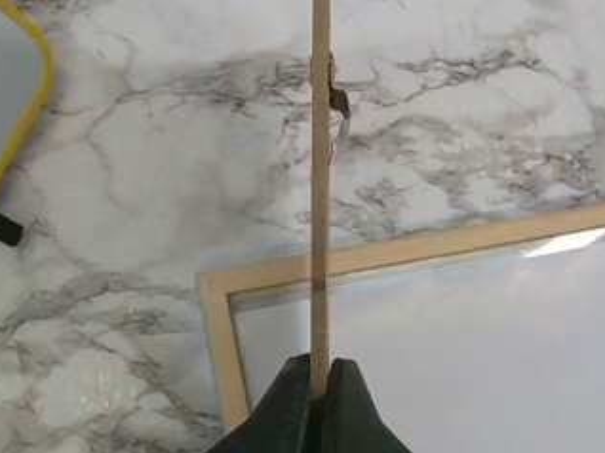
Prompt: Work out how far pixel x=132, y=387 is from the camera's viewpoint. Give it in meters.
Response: 0.428 m

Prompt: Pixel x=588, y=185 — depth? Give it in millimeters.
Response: 497 mm

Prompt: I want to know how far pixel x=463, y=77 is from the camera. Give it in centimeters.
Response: 49.7 cm

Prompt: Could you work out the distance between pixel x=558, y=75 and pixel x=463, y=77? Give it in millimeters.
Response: 70 mm

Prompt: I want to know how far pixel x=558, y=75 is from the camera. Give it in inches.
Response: 20.1 in

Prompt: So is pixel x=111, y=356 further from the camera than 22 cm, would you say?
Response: yes

